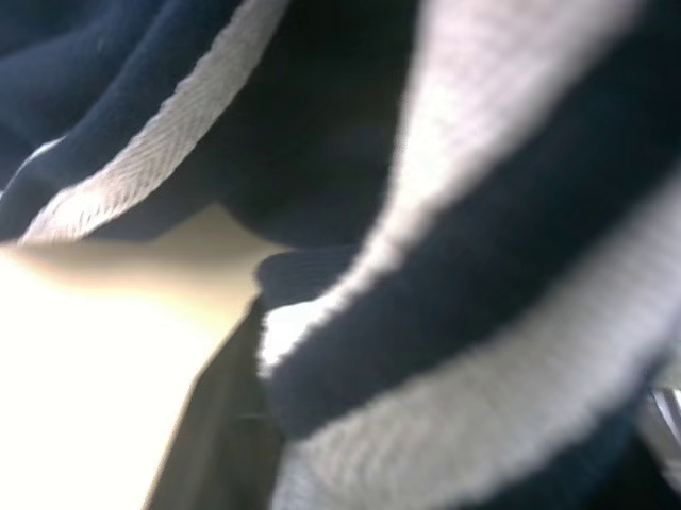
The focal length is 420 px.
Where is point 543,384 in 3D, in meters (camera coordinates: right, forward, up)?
(0.045, 0.091, -0.028)

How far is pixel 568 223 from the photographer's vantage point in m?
0.09

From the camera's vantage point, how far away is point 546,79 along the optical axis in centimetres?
9.7

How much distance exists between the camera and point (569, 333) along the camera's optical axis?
90 millimetres

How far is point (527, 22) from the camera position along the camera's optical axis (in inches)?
3.55

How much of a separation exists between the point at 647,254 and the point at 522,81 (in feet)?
0.16

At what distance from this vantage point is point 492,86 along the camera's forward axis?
103 mm

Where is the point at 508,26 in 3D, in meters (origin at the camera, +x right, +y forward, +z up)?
(0.036, 0.090, 0.050)

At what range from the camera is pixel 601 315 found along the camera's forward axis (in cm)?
9.0

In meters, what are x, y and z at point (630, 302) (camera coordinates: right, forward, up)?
(0.064, 0.091, -0.010)

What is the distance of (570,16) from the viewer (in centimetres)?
9.3

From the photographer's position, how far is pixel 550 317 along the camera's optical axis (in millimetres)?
92

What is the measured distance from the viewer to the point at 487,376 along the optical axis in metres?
0.10
